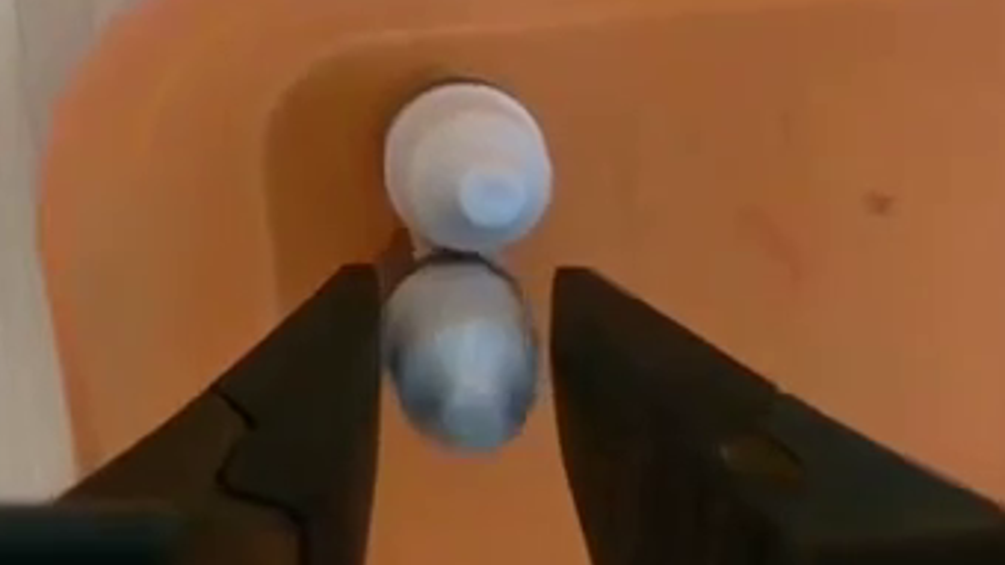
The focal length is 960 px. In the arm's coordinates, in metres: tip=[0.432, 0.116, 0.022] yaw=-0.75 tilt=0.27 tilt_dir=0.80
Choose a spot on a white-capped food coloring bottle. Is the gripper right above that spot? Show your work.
White-capped food coloring bottle: at (468, 170)
Where the gripper would land: (475, 334)
Gap right in the picture ≈ -0.001 m
Gap up in the picture ≈ 0.018 m
Picture right, in the arm's axes = (cos(yaw), sin(yaw)) = (cos(-0.75), sin(-0.75)) = (0.732, -0.682)
Picture up, in the arm's axes = (-sin(yaw), cos(yaw)) = (0.682, 0.732)
Move = gap right × picture right + gap up × picture up = -0.001 × (0.732, -0.682) + 0.018 × (0.682, 0.732) = (0.012, 0.014) m
New position = tip + move = (0.432, 0.116) + (0.012, 0.014) = (0.444, 0.130) m
Distance to move = √(0.012² + 0.014²) = 0.018 m
Lined up (within 0.02 m)? 0.018 < 0.02, so yes
